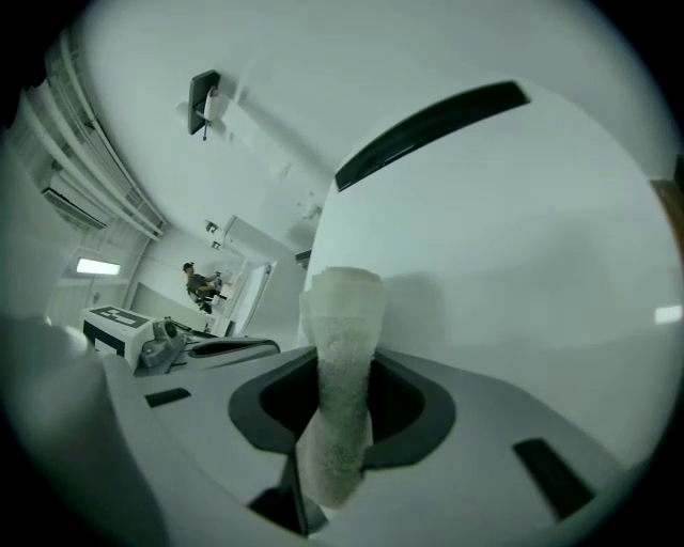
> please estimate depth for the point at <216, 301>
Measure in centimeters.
123 centimeters
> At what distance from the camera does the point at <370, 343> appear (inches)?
3 inches
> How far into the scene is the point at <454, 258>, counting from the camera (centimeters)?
10 centimeters
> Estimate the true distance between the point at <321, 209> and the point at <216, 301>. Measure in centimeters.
127 centimeters
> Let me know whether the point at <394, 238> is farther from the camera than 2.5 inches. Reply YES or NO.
YES
